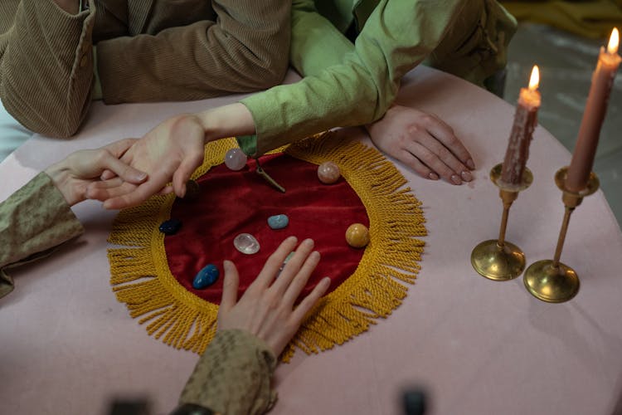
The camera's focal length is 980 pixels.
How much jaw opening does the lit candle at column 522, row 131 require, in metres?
Something like 0.024 m.

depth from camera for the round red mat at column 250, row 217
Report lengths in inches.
Somewhere near 53.4 in.

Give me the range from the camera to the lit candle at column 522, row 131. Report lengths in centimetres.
About 110.8 cm.

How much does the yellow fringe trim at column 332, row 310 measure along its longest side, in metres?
0.414 m or so.

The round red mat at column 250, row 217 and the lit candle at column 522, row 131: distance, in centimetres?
The distance is about 41.8 cm.

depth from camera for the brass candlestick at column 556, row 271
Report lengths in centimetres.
Depth: 123.8 cm.

